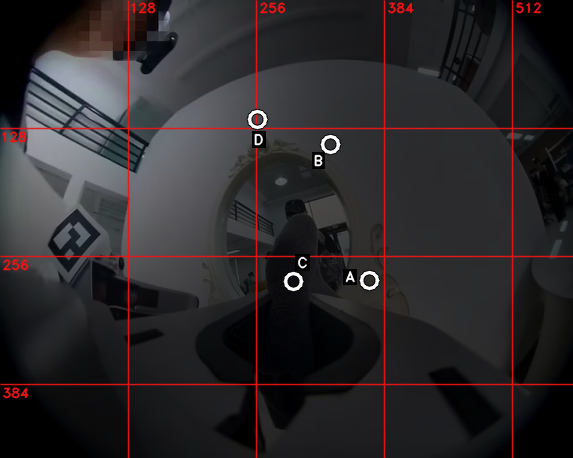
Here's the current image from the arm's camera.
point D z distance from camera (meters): 0.576
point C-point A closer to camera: point C
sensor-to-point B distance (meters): 0.421
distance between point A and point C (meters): 0.305
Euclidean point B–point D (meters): 0.435
